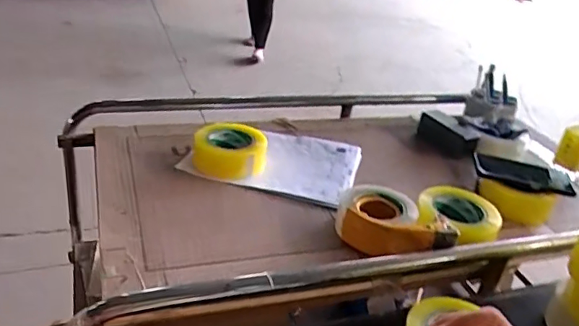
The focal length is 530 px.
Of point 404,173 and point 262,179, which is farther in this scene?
point 404,173

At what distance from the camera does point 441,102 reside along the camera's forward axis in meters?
1.306

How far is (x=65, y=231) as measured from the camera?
2.016 m

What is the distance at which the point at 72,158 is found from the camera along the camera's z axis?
103.8 cm

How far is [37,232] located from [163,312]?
161.0 centimetres

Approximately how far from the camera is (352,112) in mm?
1222

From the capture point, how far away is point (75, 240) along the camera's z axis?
1.123 meters

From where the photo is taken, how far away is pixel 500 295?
77.2 cm

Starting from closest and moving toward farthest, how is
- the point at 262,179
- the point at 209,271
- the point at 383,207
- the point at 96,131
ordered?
the point at 209,271, the point at 383,207, the point at 262,179, the point at 96,131

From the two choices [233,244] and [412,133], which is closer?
[233,244]

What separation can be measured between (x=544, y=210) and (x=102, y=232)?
713 mm

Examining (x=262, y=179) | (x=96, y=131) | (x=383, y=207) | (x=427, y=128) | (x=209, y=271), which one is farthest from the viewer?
(x=427, y=128)

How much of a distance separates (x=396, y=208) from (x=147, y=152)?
471mm

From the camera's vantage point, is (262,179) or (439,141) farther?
(439,141)

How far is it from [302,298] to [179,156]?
38.9 cm

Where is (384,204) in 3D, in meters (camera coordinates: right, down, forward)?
(0.147, 0.064, 0.822)

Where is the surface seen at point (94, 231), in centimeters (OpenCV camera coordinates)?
(-43.9, 15.6, 120.0)

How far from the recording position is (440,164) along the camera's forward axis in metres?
1.082

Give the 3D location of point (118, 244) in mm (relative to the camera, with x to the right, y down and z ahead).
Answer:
(-230, 111, 717)

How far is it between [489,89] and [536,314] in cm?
60.5

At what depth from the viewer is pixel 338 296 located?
71.5 cm

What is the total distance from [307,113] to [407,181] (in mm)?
264

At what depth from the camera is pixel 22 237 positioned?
2.009 m
